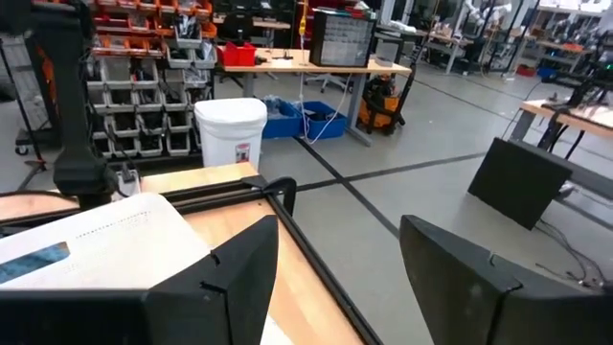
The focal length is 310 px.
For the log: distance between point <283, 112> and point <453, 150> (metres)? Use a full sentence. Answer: Taking depth into account, point <283, 112> and point <453, 150> are 1.91 metres apart.
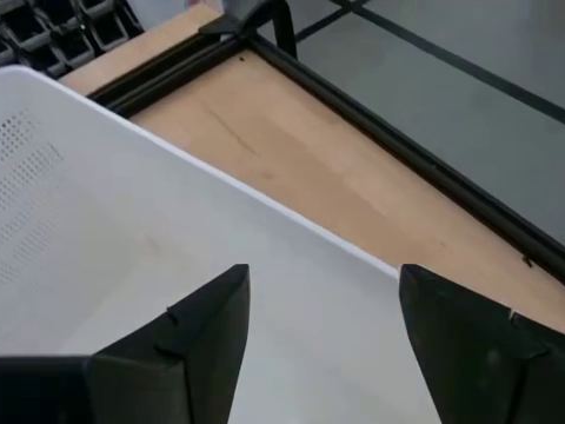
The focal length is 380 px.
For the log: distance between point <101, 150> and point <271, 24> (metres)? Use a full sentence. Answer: Taking depth into account, point <101, 150> and point <271, 24> are 0.45 metres apart.
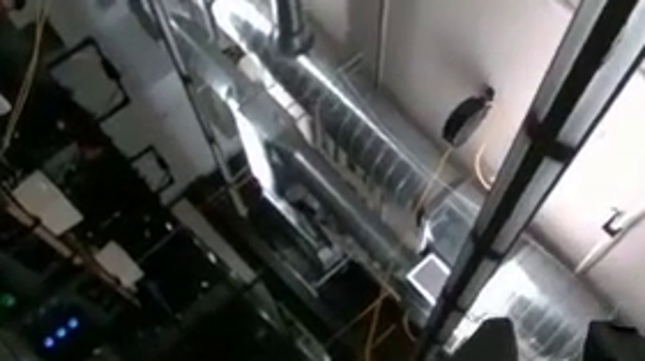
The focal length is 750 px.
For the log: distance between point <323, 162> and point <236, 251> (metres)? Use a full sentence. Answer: Taking depth into account, point <323, 162> and point <236, 251> are 0.95 metres apart.
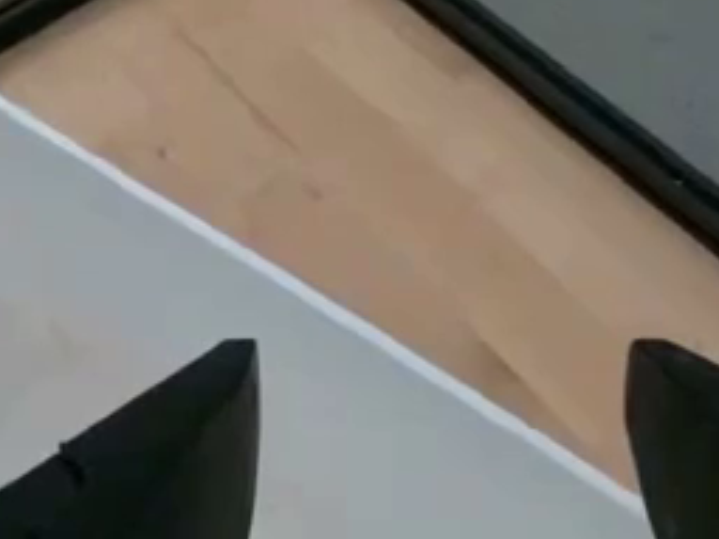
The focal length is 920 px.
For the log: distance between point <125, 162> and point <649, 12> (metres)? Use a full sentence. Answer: Taking depth into account, point <125, 162> and point <649, 12> are 1.41 metres apart.
